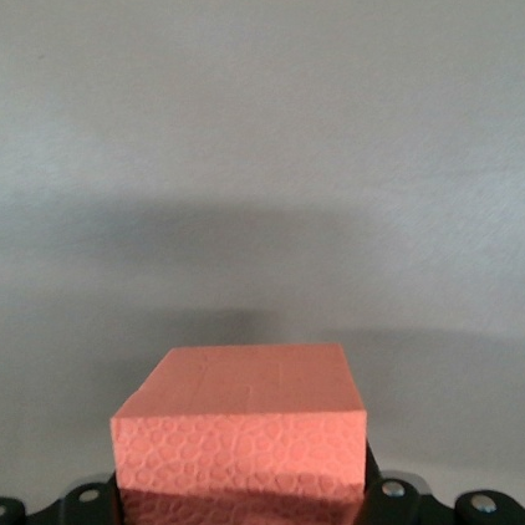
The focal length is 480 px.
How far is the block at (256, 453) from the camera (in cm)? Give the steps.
Actual size ≈ 6.0 cm
Opposite edges: (115, 453), (365, 453)
Size in pixels = 365 - 115 = 250 px
Depth = focal length * actual size / size in pixels = 480 * 6.0 / 250 = 11.5 cm
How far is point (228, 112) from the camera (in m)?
0.24
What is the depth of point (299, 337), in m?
0.25
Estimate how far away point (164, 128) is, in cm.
24.5
